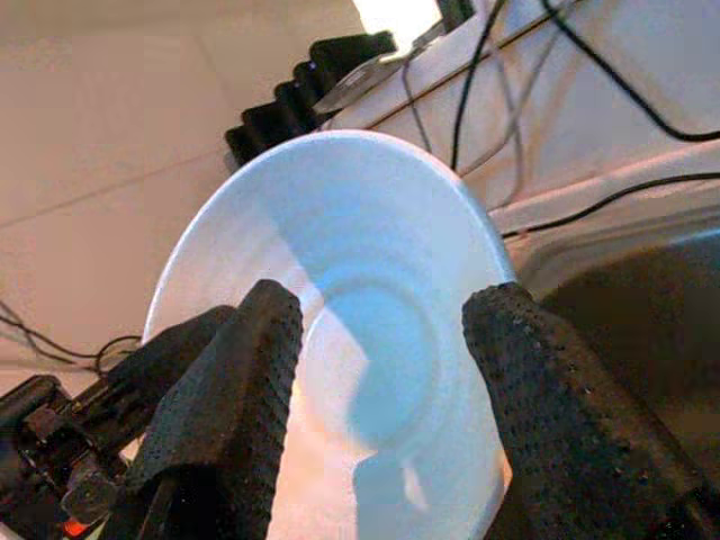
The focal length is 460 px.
The Euclidean distance from the spot at pixel x=267, y=115 to the bowl at pixel x=336, y=225 measures 688 mm.
Measured in 3D, the distance from the spot at pixel x=588, y=187 to the spot at pixel x=485, y=114 is 132 mm.
The camera is separated from the bowl at pixel x=336, y=225 by 191 mm.
The spot at pixel x=588, y=187 has a depth from the camera of 464 mm.
The estimated distance from the spot at pixel x=258, y=194 to the spot at pixel x=531, y=429 is 148 mm.
